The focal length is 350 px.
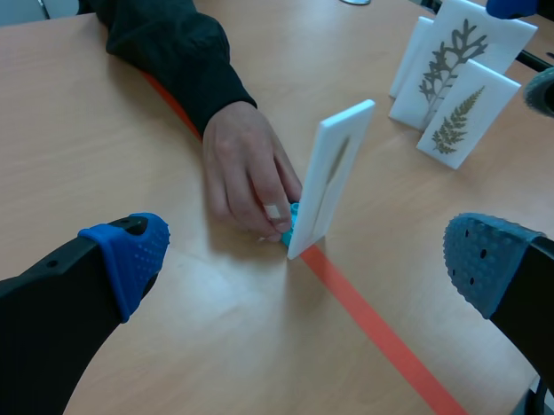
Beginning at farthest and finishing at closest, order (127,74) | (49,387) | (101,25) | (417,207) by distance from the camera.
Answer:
(101,25) > (127,74) > (417,207) > (49,387)

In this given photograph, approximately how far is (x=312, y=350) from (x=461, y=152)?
0.28 m

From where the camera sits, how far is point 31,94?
1.259 ft

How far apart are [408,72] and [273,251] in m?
0.31

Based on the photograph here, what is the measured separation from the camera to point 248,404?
0.23 m

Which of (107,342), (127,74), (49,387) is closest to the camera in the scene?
(49,387)

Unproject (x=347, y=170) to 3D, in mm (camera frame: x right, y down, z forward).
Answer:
(51, -26, 251)

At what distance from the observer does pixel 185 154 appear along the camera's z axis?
358mm

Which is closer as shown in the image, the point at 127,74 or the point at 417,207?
the point at 417,207

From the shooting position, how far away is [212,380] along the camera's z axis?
0.776 ft

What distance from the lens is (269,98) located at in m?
0.43

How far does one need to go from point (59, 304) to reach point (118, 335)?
203mm

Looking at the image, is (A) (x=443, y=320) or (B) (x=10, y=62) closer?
(A) (x=443, y=320)

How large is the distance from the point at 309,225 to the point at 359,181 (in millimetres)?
120

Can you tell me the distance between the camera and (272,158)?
0.29 m

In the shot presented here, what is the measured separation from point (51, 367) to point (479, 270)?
0.10 metres

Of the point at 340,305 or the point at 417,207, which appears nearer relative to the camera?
the point at 340,305

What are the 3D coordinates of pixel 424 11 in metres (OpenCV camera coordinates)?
(0.276, -0.366, 0.649)

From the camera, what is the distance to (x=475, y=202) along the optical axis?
0.37m

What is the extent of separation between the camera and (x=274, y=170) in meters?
0.28

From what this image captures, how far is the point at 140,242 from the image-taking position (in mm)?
93

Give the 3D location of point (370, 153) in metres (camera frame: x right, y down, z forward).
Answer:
(0.106, -0.061, 0.396)

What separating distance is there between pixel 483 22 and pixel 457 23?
0.02m
